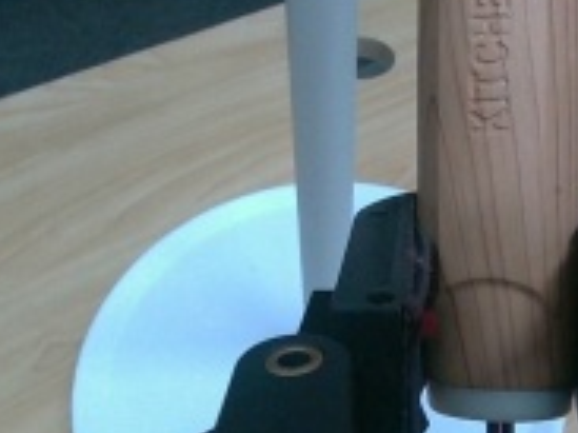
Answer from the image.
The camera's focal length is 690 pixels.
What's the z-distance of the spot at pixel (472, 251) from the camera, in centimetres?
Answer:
9.1 centimetres from the camera.
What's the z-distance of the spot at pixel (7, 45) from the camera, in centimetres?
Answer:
149.0 centimetres from the camera.
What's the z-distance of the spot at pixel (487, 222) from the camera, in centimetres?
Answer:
9.0 centimetres from the camera.
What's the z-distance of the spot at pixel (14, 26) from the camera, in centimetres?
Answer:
153.4 centimetres from the camera.
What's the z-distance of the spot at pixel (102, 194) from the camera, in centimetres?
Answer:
38.8 centimetres from the camera.
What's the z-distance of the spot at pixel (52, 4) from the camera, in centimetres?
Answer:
158.2 centimetres from the camera.
